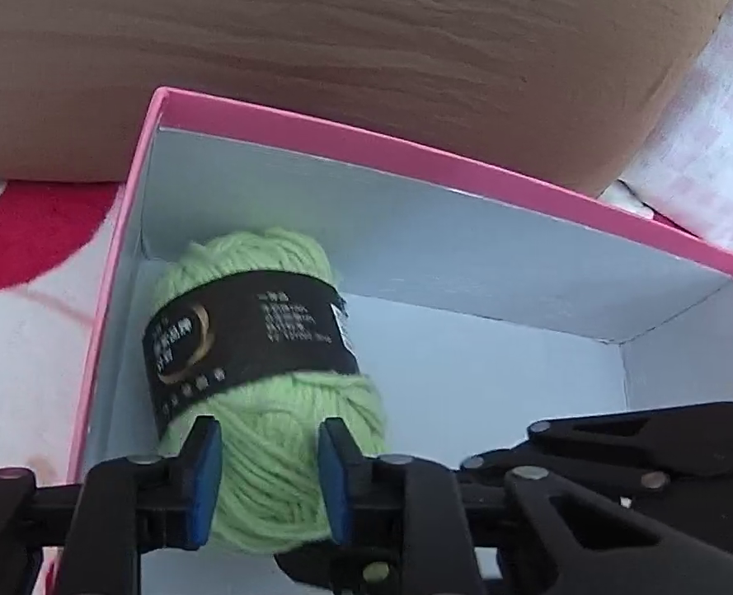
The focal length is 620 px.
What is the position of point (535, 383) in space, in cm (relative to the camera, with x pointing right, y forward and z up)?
(8.9, 31.1, -4.4)

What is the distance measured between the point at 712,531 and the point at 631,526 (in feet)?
0.240

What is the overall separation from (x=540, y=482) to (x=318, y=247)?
5.84 inches

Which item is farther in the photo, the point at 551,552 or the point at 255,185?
the point at 255,185

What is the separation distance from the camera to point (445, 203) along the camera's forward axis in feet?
0.727

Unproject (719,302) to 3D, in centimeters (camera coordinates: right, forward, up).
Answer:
(18.5, 28.2, -0.3)

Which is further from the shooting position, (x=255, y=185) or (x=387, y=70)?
(x=387, y=70)

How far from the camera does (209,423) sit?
13.8 cm

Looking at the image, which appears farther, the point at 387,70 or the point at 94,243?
the point at 94,243

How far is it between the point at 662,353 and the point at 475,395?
117 millimetres

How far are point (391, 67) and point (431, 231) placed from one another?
6.6 cm

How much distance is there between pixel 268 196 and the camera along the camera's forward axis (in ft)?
0.696

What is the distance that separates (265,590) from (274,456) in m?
0.091

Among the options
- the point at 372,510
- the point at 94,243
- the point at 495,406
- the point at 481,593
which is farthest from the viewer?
the point at 495,406

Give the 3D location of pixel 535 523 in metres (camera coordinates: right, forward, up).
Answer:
(0.026, 0.083, -0.033)

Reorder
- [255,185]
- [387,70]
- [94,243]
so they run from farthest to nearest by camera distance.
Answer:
[94,243]
[387,70]
[255,185]

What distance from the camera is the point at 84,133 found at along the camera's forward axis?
22.2 cm

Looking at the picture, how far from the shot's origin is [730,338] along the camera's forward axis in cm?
27.2

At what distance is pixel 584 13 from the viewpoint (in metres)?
0.230

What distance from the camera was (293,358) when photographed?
7.03 inches

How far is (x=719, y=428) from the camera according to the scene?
0.532ft

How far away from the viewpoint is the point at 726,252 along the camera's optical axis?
25.4cm
